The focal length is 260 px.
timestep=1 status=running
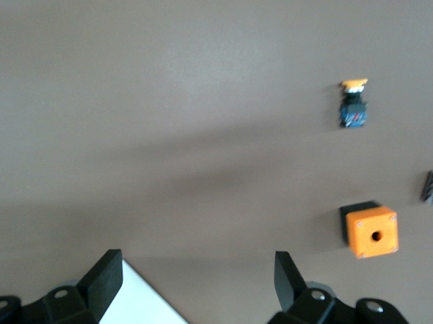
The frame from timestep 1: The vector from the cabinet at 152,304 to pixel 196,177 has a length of 276 mm.
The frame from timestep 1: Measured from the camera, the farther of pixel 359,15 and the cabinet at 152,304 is the cabinet at 152,304.
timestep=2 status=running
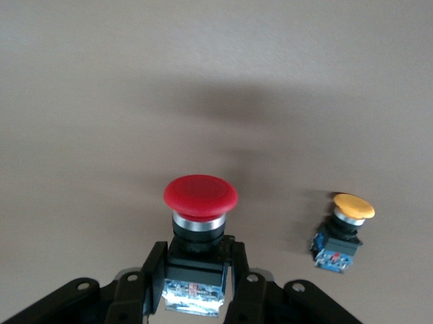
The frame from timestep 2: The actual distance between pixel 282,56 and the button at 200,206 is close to 177 mm.
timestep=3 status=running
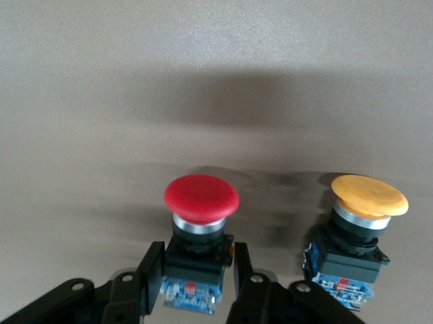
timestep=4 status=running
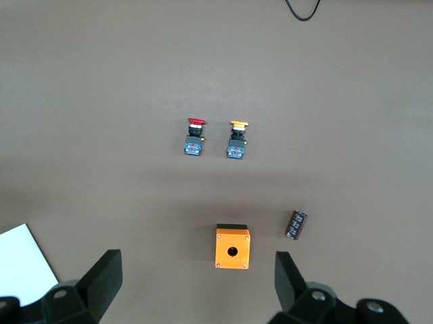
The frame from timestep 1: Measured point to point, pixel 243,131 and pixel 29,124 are 388 mm apart.
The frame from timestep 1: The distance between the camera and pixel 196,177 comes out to 500 mm.
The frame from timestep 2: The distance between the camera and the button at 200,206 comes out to 127 mm.
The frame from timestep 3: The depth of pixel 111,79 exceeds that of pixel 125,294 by 55 mm.
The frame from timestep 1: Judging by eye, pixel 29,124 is 471 mm from the camera.
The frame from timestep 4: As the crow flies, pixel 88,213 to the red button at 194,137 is 314 mm.
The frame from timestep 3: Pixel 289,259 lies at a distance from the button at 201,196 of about 97 mm.
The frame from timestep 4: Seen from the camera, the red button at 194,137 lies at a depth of 561 mm.
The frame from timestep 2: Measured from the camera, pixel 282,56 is 240 mm away.
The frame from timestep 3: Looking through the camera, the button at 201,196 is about 134 mm away.
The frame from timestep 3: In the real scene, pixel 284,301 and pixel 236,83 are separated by 114 mm, point to point.
